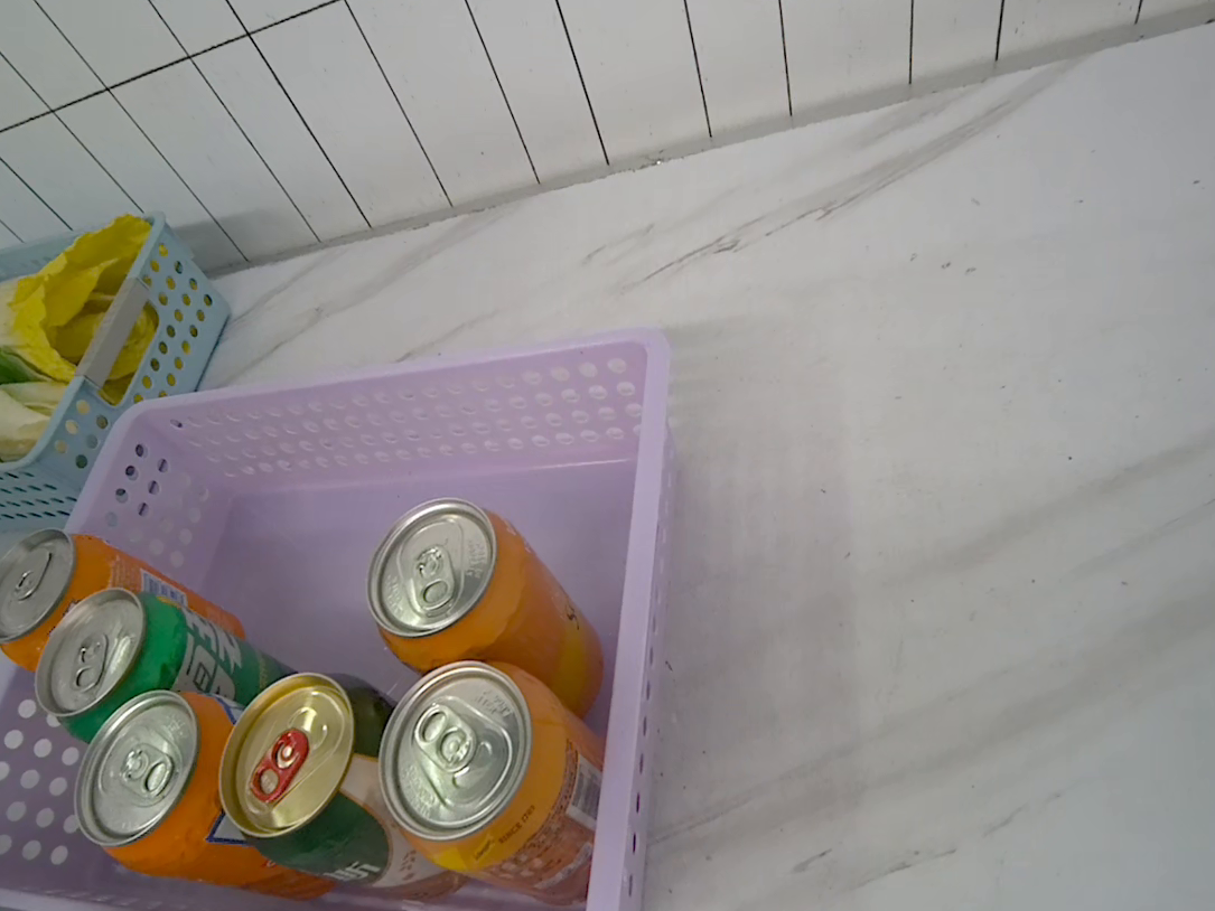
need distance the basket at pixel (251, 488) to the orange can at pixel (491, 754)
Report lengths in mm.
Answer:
Around 342 millimeters.
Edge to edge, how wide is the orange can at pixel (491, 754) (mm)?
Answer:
About 76 millimeters.
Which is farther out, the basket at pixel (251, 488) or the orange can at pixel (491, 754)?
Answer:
The basket is further away.
